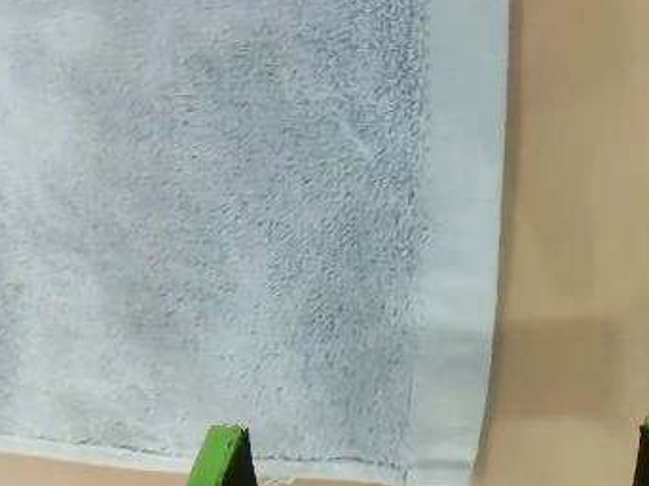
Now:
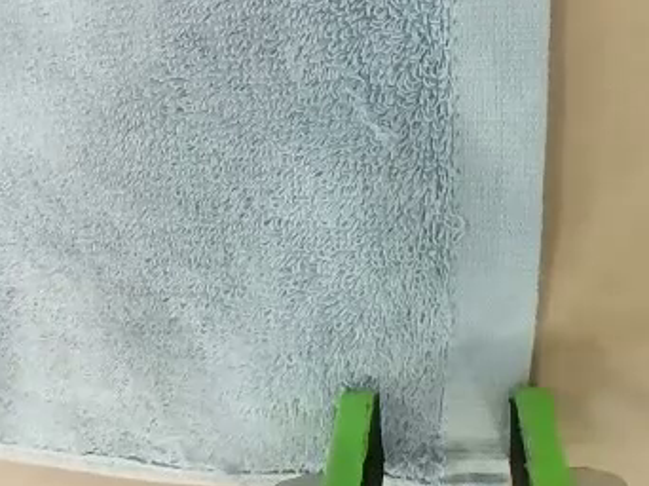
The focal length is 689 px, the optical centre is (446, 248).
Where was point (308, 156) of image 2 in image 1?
[298, 165]
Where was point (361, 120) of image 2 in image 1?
[345, 135]
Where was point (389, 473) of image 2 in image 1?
[363, 459]
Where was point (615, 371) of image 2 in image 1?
[568, 362]
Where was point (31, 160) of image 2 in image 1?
[47, 164]
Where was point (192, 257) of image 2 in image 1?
[190, 255]
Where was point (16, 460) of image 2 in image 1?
[11, 451]
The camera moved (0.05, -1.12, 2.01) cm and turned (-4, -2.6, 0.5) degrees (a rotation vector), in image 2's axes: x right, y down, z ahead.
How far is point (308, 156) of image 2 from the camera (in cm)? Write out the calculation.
Same point in image 1: (298, 165)
Lens distortion: small
Without the rotation = (298, 165) rotated by (4, 2.6, -0.5) degrees = (328, 118)
Disparity in y = 118 - 156 = -38 px
Pixels from centre = 118 - 248 = -130 px
Depth = (focal length * move down - pixels from centre * move ahead) / disparity = (689 * (-1.12) - (-130) * 2.01) / (-38) = (-771.68 - (-261.3)) / (-38) = -510.38 / (-38) = 13.4 cm
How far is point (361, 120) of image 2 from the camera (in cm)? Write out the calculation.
Same point in image 1: (345, 135)
Lens distortion: small
Without the rotation = (345, 135) rotated by (4, 2.6, -0.5) degrees = (374, 86)
Disparity in y = 86 - 120 = -34 px
Pixels from centre = 86 - 248 = -162 px
Depth = (focal length * move down - pixels from centre * move ahead) / disparity = (689 * (-1.12) - (-162) * 2.01) / (-34) = (-771.68 - (-325.62)) / (-34) = -446.06 / (-34) = 13.1 cm
